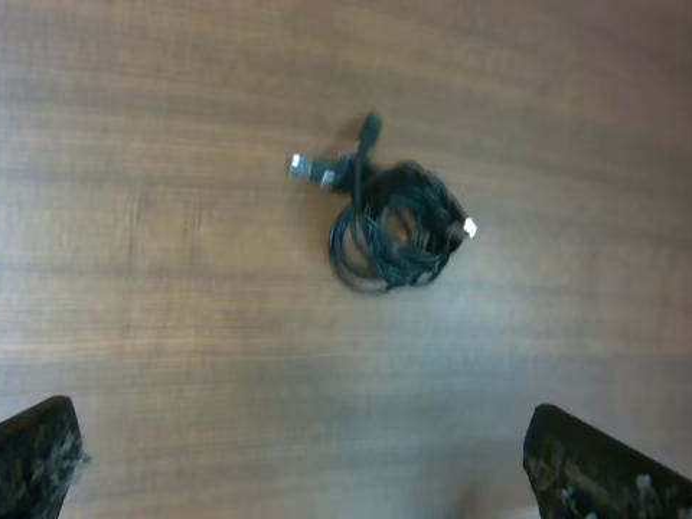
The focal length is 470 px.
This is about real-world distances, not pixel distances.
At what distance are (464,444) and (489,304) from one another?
4.35 inches

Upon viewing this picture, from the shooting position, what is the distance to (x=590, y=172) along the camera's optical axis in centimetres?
42.5

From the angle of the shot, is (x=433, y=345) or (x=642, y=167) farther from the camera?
(x=642, y=167)

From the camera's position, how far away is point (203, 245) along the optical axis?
0.28m

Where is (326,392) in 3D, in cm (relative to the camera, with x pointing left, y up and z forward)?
(1.4, -9.1, 32.0)

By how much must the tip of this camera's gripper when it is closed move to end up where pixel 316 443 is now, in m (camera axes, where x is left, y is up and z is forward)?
(0.012, -0.091, 0.223)

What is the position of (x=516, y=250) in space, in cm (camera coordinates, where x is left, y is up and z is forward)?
(-13.7, 0.8, 39.0)

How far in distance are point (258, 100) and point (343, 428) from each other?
0.753 feet

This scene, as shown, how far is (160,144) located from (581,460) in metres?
0.27

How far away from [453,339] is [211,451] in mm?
193

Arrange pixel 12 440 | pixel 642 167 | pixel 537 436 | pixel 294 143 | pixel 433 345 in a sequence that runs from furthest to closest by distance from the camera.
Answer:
pixel 642 167 > pixel 433 345 > pixel 294 143 > pixel 537 436 > pixel 12 440

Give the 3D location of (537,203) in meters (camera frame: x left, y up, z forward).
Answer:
(-0.157, 0.046, 0.399)

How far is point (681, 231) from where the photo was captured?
477 mm

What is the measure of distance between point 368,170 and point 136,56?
0.527 ft

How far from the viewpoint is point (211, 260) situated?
28.7 centimetres

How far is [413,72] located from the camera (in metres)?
0.35

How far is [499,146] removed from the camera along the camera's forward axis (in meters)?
0.38

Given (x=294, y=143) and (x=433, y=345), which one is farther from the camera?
(x=433, y=345)

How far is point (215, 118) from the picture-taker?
0.942 ft

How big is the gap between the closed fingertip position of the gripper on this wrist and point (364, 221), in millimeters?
211

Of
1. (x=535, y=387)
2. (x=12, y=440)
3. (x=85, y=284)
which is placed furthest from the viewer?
(x=535, y=387)

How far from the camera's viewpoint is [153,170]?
27.2cm

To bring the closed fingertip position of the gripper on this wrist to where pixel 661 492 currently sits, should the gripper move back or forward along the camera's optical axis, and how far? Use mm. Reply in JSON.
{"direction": "back", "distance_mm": 29}

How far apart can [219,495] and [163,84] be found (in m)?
0.26

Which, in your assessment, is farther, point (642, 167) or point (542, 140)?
point (642, 167)

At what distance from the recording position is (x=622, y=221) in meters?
0.44

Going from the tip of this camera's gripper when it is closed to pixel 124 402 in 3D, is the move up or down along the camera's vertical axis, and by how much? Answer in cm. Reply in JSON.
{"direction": "down", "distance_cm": 5.1}
